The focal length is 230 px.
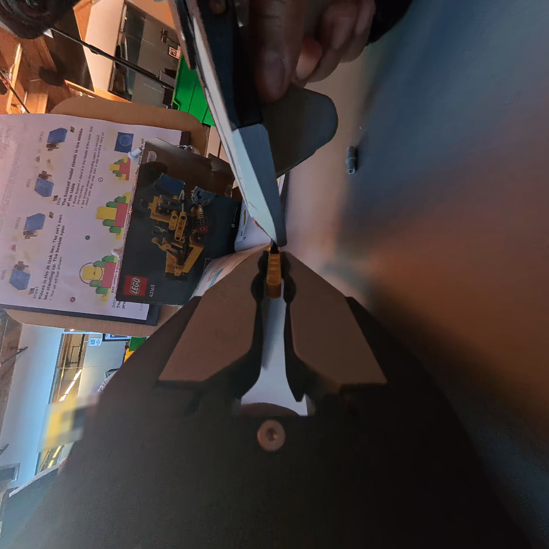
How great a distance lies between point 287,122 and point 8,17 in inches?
5.06

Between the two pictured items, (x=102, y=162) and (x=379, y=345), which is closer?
(x=379, y=345)

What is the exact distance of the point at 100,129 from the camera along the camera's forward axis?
0.34m

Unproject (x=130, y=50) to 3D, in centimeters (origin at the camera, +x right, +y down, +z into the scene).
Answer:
(-286.5, -447.2, 459.2)

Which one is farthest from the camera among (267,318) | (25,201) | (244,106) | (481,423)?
(25,201)

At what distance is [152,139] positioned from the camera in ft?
0.82

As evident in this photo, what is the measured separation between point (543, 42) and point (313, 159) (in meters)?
0.12

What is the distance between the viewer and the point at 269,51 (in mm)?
93

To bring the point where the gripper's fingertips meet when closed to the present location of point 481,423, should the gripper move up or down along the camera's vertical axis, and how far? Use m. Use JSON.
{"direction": "down", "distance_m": 0.063}

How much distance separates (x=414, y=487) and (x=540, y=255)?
74 millimetres

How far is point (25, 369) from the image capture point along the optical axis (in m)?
4.21

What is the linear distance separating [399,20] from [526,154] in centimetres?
11.5

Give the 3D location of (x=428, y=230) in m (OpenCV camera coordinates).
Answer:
(0.065, -0.019, 0.097)

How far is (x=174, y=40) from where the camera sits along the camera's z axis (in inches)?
188.58

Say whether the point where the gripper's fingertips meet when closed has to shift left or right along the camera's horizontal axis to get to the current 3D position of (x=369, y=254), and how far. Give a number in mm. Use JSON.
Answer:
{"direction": "right", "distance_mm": 50}

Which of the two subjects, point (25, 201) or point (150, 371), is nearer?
point (150, 371)

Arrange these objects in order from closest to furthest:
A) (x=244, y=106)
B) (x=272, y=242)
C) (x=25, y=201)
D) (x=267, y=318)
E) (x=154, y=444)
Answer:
(x=154, y=444)
(x=244, y=106)
(x=272, y=242)
(x=267, y=318)
(x=25, y=201)

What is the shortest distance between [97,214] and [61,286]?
0.360 ft

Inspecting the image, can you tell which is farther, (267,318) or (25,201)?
(25,201)

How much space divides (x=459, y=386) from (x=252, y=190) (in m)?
0.12

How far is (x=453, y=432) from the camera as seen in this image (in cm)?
5.4

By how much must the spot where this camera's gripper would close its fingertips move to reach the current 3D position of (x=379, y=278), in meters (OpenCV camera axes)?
(0.052, 0.017, -0.039)

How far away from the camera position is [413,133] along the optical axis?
0.11 meters

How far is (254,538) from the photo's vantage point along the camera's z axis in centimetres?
3.8

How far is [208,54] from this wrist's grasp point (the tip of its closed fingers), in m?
0.10

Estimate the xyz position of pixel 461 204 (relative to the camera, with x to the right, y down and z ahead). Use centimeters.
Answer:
(7.2, -2.7, 8.8)

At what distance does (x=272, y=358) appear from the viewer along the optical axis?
0.18 metres
